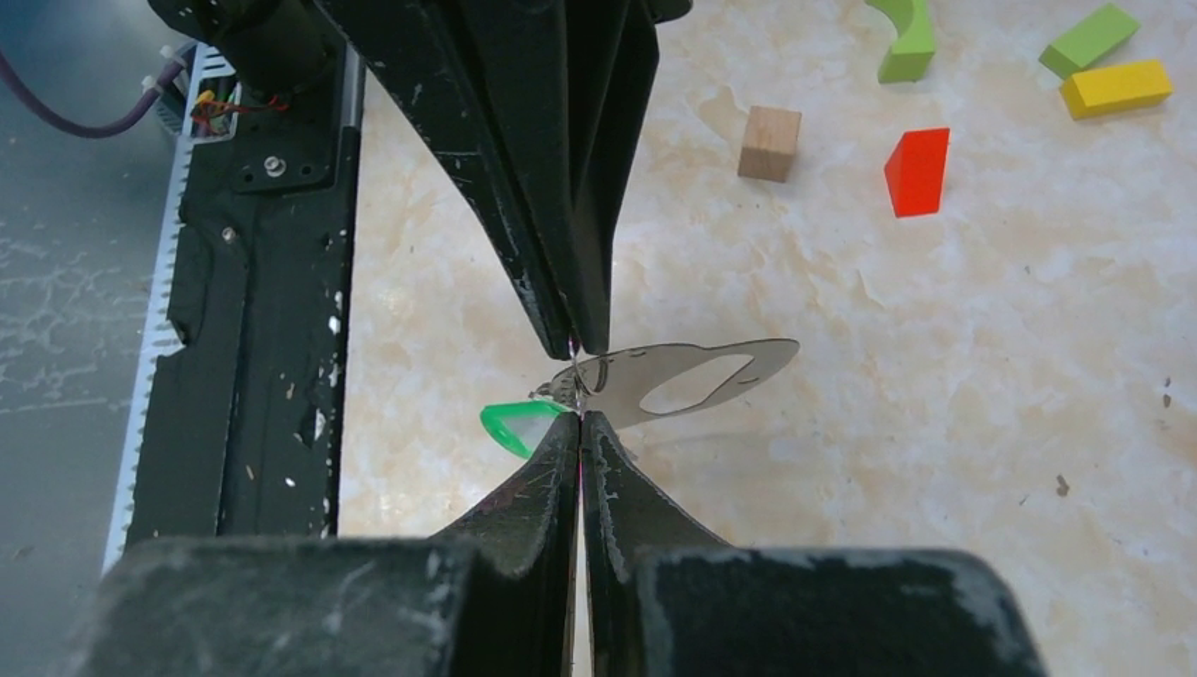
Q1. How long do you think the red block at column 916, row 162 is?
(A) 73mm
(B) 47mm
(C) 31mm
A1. B

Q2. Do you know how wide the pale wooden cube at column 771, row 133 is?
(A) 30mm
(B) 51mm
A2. A

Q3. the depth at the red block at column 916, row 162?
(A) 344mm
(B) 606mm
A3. A

